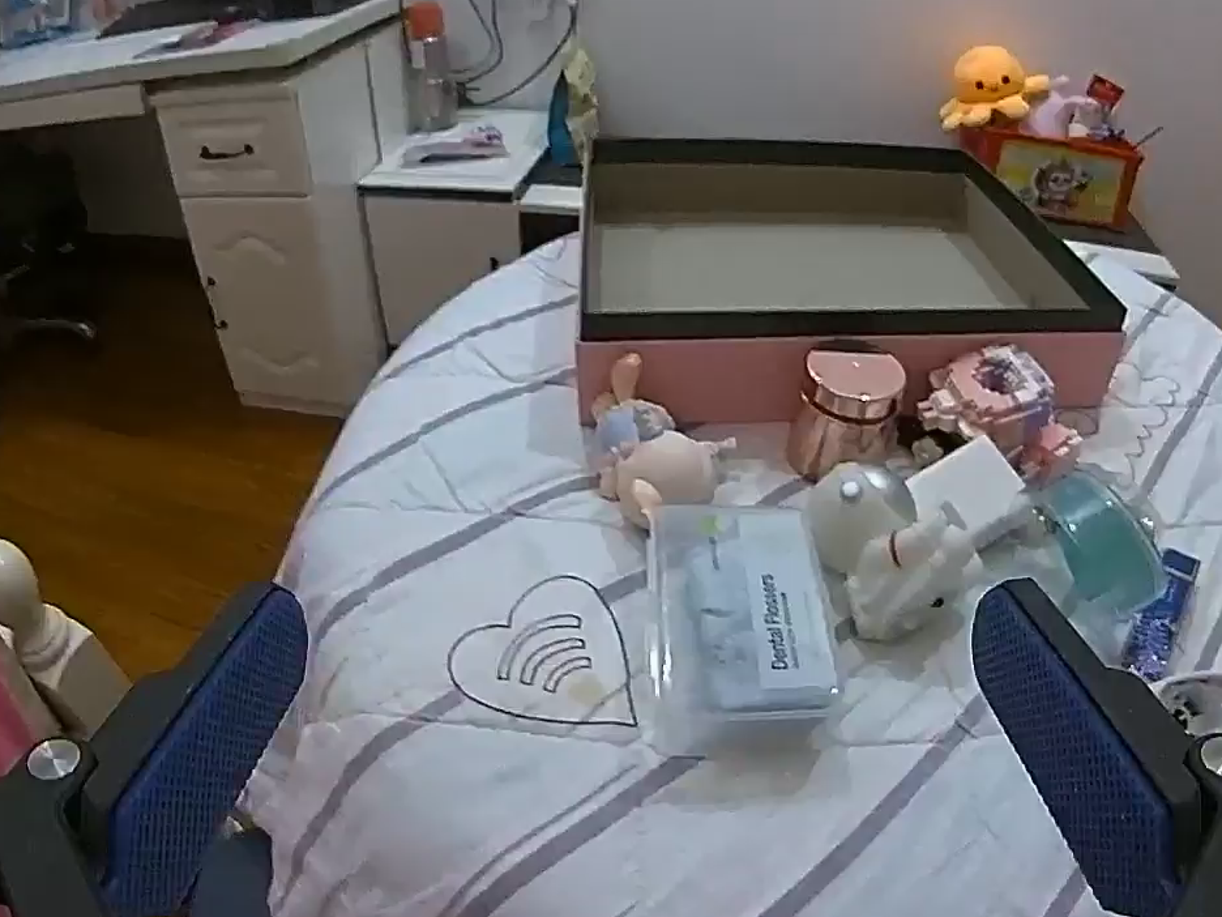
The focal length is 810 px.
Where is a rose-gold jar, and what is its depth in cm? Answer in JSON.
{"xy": [850, 387], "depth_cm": 32.7}
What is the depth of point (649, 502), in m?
0.303
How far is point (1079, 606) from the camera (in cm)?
27.9
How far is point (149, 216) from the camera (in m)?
1.958
